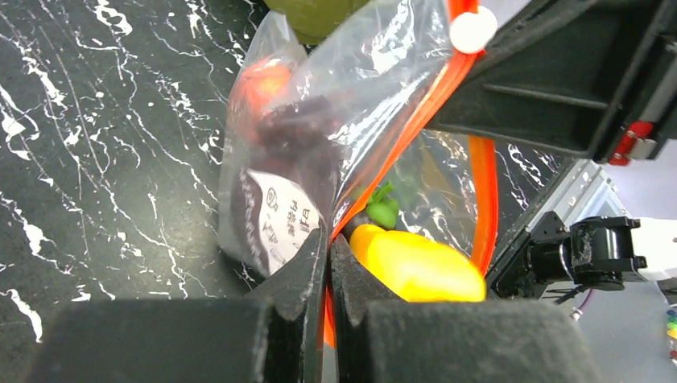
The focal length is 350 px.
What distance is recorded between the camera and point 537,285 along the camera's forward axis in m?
0.523

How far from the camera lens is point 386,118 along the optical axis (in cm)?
15.3

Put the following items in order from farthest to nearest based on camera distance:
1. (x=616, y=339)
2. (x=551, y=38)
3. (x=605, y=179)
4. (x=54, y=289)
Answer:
(x=605, y=179) → (x=616, y=339) → (x=54, y=289) → (x=551, y=38)

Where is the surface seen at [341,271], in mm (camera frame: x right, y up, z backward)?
(1, -23, -99)

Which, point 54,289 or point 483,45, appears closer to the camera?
point 483,45

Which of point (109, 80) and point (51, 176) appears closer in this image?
point (51, 176)

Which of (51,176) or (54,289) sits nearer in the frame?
(54,289)

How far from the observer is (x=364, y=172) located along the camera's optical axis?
152 millimetres

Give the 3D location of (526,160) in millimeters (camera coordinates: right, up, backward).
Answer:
(327, 54, -607)

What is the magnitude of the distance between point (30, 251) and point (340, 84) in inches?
12.72

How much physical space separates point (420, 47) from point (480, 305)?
0.473ft

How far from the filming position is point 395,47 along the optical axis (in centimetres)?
15.9

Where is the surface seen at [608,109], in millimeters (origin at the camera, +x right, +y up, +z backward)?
(108, 33, -140)

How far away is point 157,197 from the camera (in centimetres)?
35.4

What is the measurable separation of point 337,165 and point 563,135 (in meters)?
0.104

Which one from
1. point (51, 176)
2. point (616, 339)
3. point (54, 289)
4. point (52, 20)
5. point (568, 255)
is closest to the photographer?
point (54, 289)

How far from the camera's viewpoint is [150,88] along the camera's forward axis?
0.383 meters

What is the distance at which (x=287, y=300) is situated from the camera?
0.077 m

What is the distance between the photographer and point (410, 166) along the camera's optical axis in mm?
498

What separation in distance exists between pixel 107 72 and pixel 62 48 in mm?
47

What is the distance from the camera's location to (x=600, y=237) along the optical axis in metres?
0.423

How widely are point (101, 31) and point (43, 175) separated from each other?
0.173 metres

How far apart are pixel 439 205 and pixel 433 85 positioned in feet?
1.209
